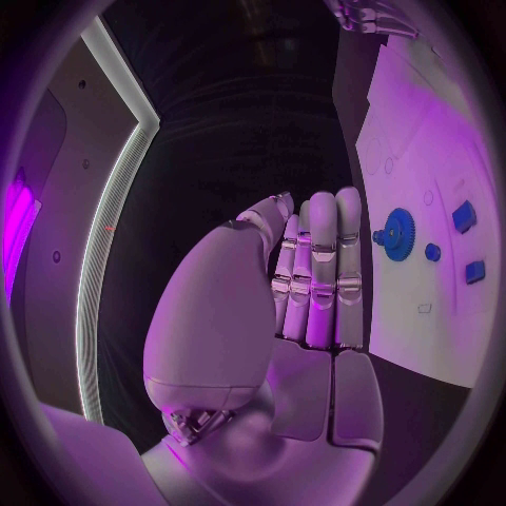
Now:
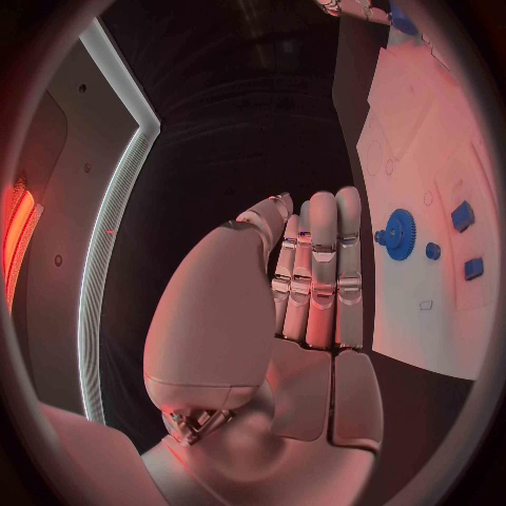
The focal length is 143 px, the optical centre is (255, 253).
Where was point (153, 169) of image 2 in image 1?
[152, 165]
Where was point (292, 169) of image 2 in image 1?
[291, 167]
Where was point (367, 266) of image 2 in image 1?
[365, 266]
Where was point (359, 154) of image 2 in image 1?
[359, 152]
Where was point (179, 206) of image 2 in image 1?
[178, 202]
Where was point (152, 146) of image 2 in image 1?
[151, 142]
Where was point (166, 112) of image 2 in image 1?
[165, 108]
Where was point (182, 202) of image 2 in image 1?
[181, 199]
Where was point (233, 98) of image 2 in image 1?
[233, 95]
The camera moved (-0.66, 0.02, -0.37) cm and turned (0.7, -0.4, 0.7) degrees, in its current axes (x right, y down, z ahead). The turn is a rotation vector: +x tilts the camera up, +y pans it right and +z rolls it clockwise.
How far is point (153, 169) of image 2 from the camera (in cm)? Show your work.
In image 1: (152, 165)
Lens distortion: too large to triangulate
Estimated depth ≈ 111.7 cm
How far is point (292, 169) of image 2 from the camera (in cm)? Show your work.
In image 1: (291, 167)
Lens distortion: too large to triangulate
Estimated depth ≈ 77.5 cm
